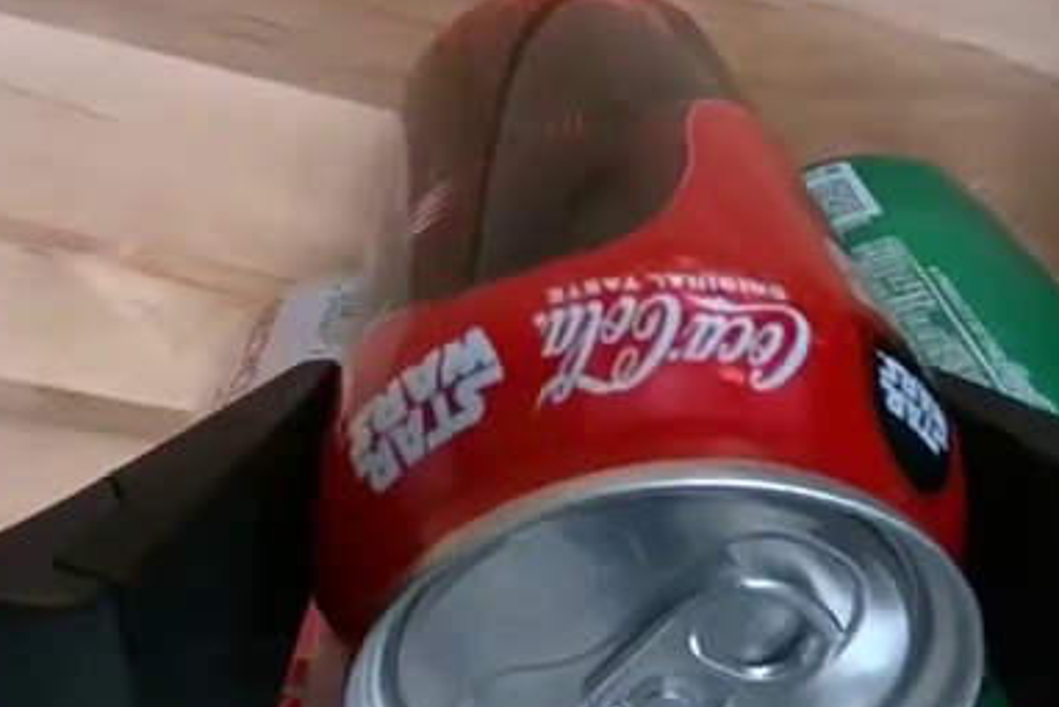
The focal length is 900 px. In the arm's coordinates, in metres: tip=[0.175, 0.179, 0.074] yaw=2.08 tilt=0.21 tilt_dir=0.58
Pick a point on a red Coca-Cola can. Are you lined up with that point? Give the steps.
Red Coca-Cola can: pixel (641, 494)
Where the gripper would land: (645, 395)
Error right in the image ≈ -0.005 m
Error up in the image ≈ 0.022 m (as if seen from straight overhead; perspective puts the point's pixel below the landing spot)
Image right, in the arm's axes = (cos(yaw), sin(yaw)) = (cos(2.08), sin(2.08)) = (-0.487, 0.873)
Image up, in the arm's axes = (-sin(yaw), cos(yaw)) = (-0.873, -0.487)
Move = error right × image right + error up × image up = -0.005 × (-0.487, 0.873) + 0.022 × (-0.873, -0.487) = (-0.017, -0.015) m
Target = tip + move = (0.175, 0.179) + (-0.017, -0.015) = (0.158, 0.164) m
Distance to move = √((-0.017)² + (-0.015)²) = 0.023 m
Lined up (within 0.02 m)? 0.023 ≥ 0.02, so no
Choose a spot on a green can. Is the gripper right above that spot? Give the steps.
Green can: pixel (996, 311)
Where the gripper would land: (645, 395)
Error right in the image ≈ 0.056 m
Error up in the image ≈ -0.007 m (as if seen from straight overhead; perspective puts the point's pixel above the landing spot)
Image right, in the arm's axes = (cos(yaw), sin(yaw)) = (cos(2.08), sin(2.08)) = (-0.487, 0.873)
Image up, in the arm's axes = (-sin(yaw), cos(yaw)) = (-0.873, -0.487)
Move = error right × image right + error up × image up = 0.056 × (-0.487, 0.873) + (-0.007) × (-0.873, -0.487) = (-0.021, 0.052) m
Target = tip + move = (0.175, 0.179) + (-0.021, 0.052) = (0.154, 0.231) m
Distance to move = √((-0.021)² + 0.052²) = 0.056 m
Lined up (within 0.02 m)? 0.056 ≥ 0.02, so no
